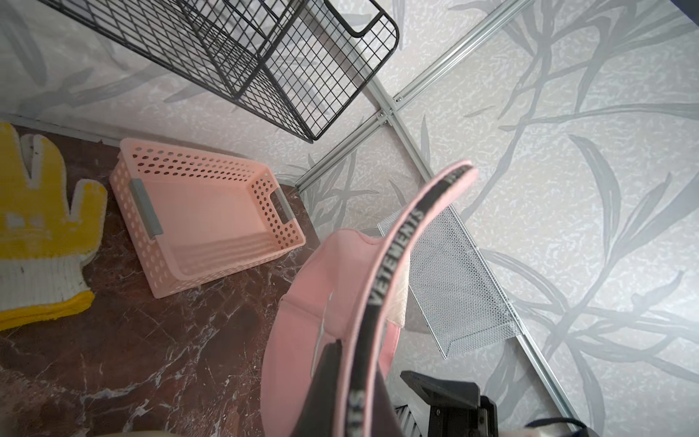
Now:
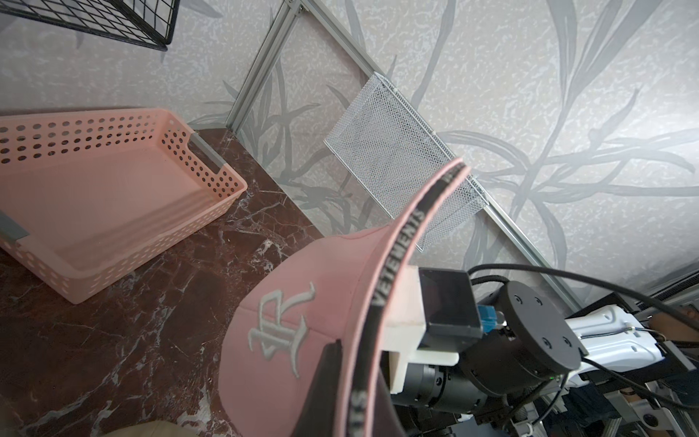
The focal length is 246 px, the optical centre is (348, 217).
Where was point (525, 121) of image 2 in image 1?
[567, 265]
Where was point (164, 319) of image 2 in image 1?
[207, 339]
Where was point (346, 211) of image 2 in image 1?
hidden
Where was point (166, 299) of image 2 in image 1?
[214, 320]
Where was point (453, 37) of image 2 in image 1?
[507, 177]
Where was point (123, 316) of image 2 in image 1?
[182, 322]
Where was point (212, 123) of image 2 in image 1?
[286, 181]
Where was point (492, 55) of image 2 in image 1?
[540, 200]
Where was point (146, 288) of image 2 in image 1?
[204, 303]
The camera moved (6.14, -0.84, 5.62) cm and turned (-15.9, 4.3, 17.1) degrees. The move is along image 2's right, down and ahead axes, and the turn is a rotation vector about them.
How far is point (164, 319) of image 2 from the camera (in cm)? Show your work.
Match in image 1: (207, 339)
Lens distortion: small, but non-square pixels can throw off triangulation
Depth ≈ 34.6 cm
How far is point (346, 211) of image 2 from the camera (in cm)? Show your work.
Match in image 1: hidden, so can't triangulate
Depth ≈ 74.6 cm
